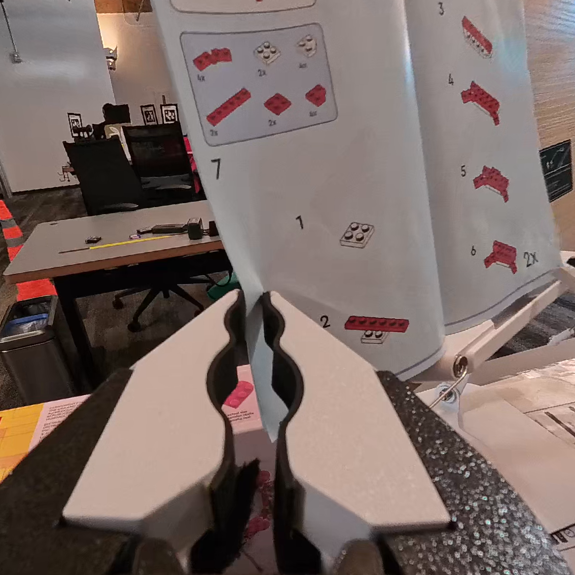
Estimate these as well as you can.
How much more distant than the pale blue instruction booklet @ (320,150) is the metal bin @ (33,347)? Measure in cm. 132.4 centimetres behind.
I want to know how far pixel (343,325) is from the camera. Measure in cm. I'd estimate 16.4 centimetres.
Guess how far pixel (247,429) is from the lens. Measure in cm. Pixel (247,429) sits about 20.1 centimetres away.
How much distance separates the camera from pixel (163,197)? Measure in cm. It's roughly 247.4 centimetres from the lens.
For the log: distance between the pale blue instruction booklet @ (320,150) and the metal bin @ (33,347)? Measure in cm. It comes to 170.2 centimetres.
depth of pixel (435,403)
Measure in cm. It's about 40.0 centimetres away.
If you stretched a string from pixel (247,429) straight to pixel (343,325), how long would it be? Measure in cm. approx 8.2 centimetres
